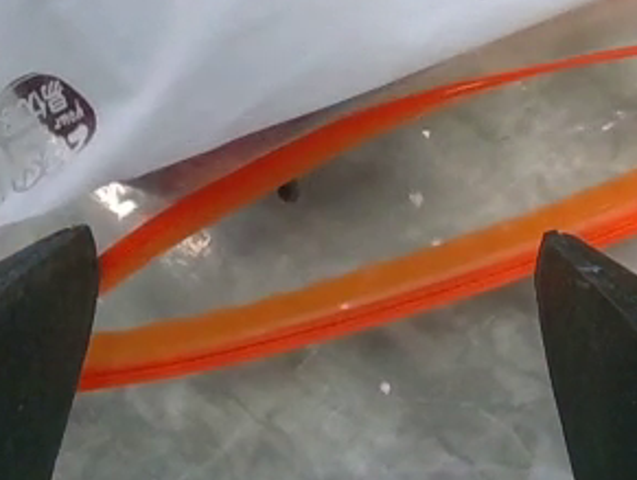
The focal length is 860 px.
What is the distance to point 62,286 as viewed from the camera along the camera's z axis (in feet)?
0.442

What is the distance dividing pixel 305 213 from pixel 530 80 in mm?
62

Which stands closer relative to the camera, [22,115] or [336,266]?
[22,115]

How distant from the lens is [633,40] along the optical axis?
192 mm

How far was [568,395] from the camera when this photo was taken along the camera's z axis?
130mm

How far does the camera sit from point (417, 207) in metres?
0.203

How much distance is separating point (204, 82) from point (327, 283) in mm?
80

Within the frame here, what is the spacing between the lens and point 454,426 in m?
0.203

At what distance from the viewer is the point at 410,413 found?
8.05 inches

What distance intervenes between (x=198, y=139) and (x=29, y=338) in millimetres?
42

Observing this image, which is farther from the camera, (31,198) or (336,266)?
(336,266)

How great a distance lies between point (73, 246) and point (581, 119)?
0.390 ft

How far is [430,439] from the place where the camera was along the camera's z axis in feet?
0.669

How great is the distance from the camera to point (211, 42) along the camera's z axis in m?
0.135

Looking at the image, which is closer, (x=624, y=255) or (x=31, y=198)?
(x=31, y=198)

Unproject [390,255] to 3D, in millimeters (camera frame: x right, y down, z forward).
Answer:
(17, 3, 204)

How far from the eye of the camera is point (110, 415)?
0.215 m

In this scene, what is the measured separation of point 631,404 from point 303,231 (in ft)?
0.379

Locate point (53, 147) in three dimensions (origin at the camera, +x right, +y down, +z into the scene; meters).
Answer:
(-0.044, -0.015, 0.143)

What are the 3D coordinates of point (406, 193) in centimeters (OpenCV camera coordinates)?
(2.1, -1.1, 20.3)
